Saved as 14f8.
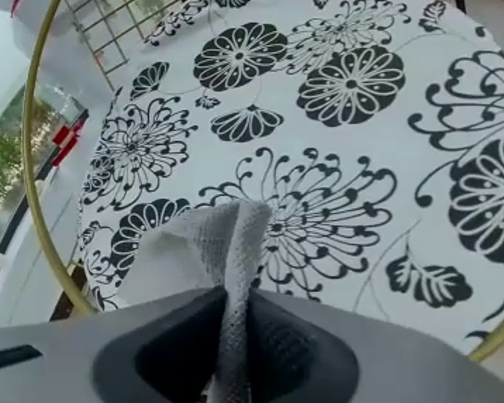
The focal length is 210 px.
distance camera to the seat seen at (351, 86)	0.143 meters.
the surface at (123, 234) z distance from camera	0.178 meters.
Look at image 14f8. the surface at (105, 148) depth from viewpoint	0.228 meters.
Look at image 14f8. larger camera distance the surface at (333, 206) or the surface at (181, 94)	The surface at (181, 94).
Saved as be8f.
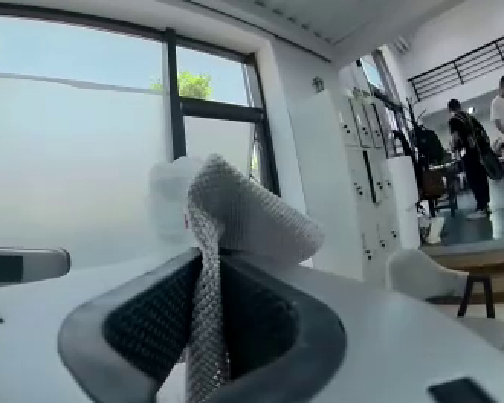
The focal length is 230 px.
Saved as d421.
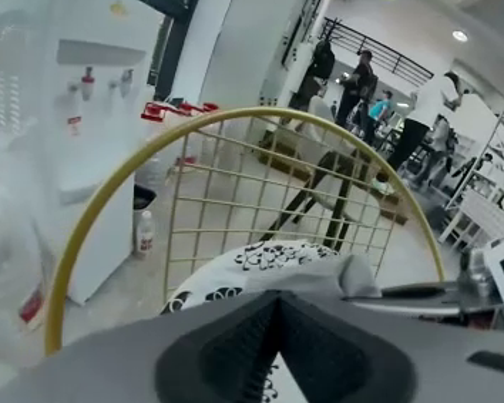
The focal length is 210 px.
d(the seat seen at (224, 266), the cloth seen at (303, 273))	0.110 meters.
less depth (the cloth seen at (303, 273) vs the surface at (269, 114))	The cloth seen at (303, 273).
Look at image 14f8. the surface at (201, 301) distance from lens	0.086 meters.
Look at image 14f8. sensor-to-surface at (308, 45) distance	0.170 meters.
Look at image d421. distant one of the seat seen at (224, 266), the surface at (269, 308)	The seat seen at (224, 266).
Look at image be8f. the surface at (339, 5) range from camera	1.777 meters.
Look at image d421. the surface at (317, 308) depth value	0.086 meters.
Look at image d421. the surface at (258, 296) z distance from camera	0.100 meters.
